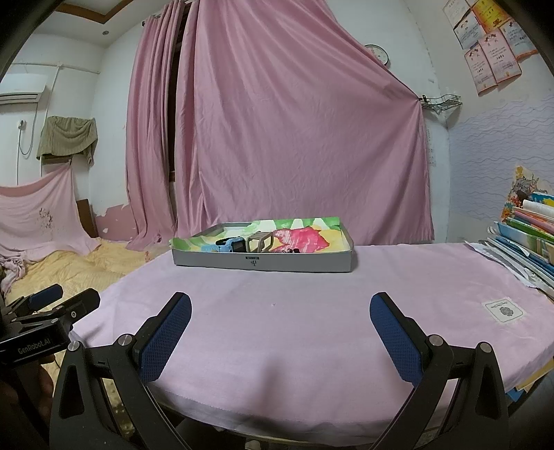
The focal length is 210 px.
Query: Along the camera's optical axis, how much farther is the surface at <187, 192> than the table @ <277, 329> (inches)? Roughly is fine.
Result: 39 inches
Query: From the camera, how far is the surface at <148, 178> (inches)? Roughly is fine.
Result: 58 inches
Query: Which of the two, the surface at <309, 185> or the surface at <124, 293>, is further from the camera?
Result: the surface at <309, 185>
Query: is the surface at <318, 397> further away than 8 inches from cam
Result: no
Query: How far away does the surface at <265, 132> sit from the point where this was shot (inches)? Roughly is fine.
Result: 44 inches
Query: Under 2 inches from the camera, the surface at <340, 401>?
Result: no
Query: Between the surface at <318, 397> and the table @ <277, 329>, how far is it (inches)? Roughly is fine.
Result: 4 inches
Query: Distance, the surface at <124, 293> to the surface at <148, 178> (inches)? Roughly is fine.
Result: 60 inches
